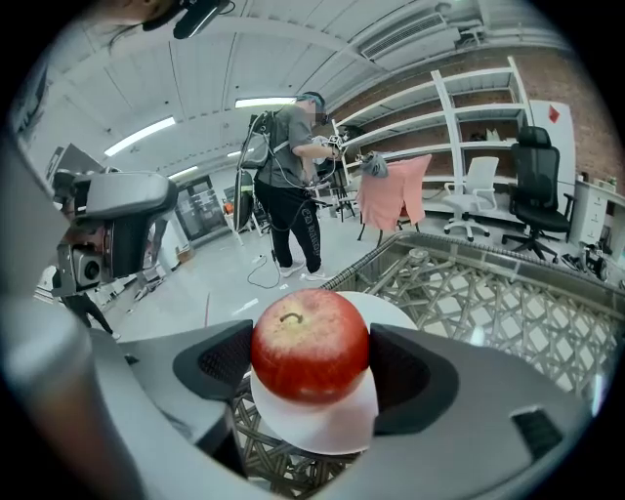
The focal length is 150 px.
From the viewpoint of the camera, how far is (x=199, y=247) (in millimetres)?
4409

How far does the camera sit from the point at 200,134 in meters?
2.227

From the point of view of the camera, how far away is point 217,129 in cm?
237.3

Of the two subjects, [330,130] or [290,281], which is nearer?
[290,281]

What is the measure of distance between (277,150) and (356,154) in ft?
8.394

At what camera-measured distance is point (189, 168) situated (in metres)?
2.973

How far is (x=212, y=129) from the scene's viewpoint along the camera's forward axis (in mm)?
2286

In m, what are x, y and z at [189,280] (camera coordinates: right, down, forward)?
(-2.149, 0.561, 2.050)

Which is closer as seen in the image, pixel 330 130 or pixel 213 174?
pixel 330 130

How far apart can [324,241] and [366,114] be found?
2291 millimetres

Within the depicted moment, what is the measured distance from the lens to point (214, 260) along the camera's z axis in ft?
8.731

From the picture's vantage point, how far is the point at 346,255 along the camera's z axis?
4.926ft

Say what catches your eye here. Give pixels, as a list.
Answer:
- plate [327, 431]
- apple [311, 345]

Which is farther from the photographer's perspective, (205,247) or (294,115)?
(205,247)

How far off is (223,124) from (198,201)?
333.0cm

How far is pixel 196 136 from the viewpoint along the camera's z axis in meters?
2.214

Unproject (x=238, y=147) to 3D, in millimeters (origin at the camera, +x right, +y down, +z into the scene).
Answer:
(-2337, -3055, 3695)

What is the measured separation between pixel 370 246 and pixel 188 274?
3.190 m
